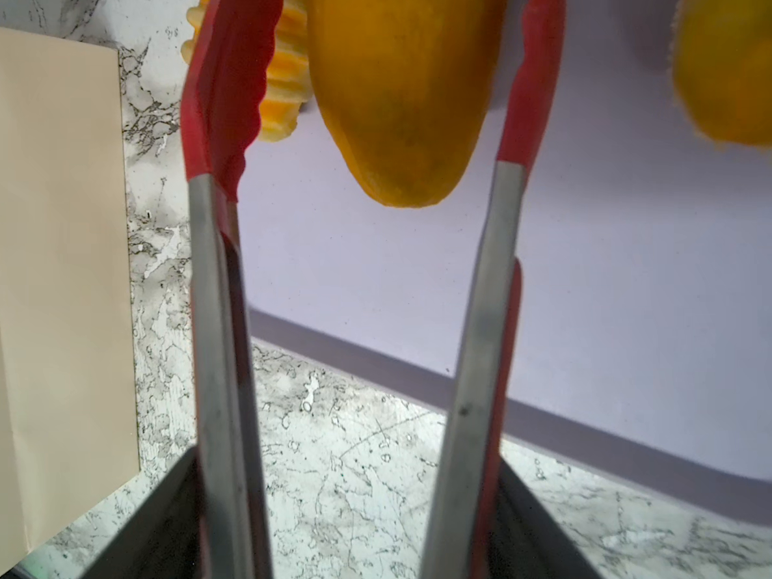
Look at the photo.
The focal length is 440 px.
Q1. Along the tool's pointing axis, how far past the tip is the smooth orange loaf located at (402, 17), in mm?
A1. about 69 millimetres

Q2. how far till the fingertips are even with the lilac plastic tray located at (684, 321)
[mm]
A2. about 59 millimetres

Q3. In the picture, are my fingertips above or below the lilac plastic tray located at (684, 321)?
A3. below

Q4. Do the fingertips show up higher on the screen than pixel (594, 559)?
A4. yes

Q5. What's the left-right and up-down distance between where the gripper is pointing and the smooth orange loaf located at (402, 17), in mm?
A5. 15 millimetres to the right, then 82 millimetres up

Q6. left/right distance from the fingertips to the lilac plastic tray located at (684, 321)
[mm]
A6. 116 millimetres to the right

